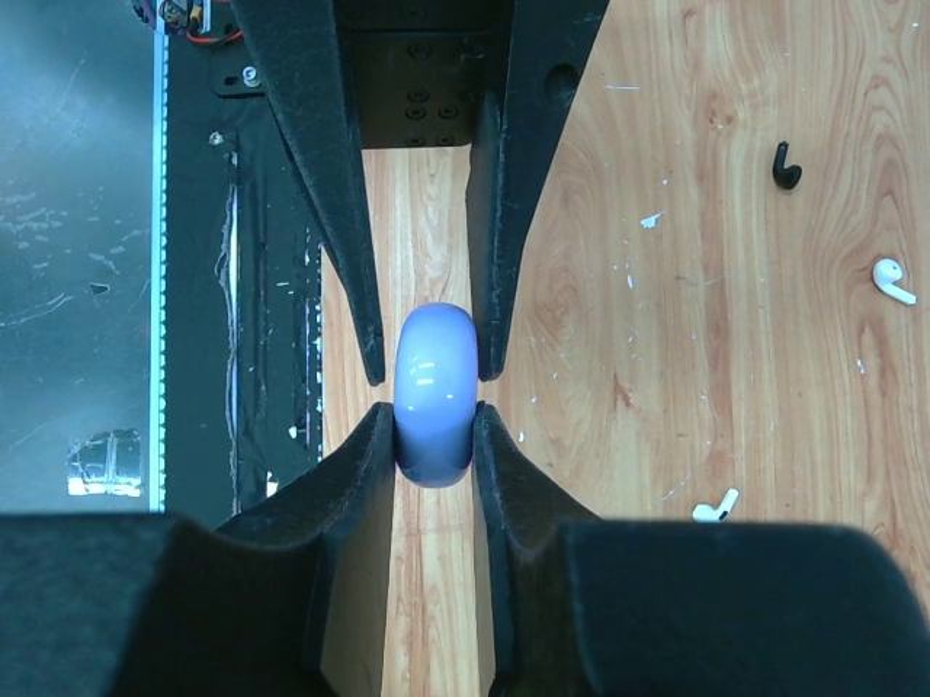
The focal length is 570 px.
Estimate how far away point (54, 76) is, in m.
0.428
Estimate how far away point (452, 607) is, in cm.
37.6
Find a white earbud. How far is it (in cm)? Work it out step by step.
Position in the image: (887, 272)
Edge pixels: (879, 259), (901, 301)
Size in pixels = sqrt((901 - 879)^2 + (301 - 259)^2) = 47 px
Actual size: about 2.9 cm
Depth = focal length * actual size / size in pixels = 570 * 2.9 / 47 = 35.2 cm
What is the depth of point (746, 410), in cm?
36.0
